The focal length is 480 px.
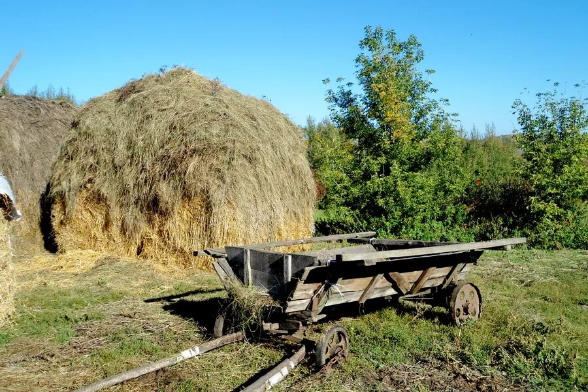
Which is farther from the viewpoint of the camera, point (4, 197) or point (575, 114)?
point (575, 114)

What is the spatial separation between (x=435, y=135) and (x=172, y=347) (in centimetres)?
1037

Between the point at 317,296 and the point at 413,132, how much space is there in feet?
32.3

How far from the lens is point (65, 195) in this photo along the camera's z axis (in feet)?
39.1

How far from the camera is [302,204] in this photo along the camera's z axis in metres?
11.9

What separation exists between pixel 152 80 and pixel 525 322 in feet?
32.1

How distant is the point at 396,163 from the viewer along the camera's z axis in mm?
13367

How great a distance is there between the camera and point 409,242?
7098 mm

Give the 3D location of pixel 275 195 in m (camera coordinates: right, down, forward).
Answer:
(-0.42, -0.02, 10.83)

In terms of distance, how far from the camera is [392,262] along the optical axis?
5586 millimetres

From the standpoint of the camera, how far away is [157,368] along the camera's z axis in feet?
15.5

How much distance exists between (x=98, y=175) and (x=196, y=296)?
487 cm

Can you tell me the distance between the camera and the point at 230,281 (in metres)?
5.73

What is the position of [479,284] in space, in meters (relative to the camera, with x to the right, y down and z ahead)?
(3.40, 1.62, 8.84)

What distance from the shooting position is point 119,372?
5117 millimetres

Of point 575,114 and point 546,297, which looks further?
point 575,114

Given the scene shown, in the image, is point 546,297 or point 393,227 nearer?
point 546,297

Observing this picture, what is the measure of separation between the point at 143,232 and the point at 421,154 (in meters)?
7.96

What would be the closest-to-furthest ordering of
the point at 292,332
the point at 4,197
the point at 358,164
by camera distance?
the point at 292,332 → the point at 4,197 → the point at 358,164

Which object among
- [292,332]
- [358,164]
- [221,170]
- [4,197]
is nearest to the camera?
[292,332]

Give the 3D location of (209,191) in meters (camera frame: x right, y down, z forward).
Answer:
(-1.74, -0.09, 9.93)

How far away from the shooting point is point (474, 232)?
13.9m

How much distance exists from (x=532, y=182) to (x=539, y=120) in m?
1.74
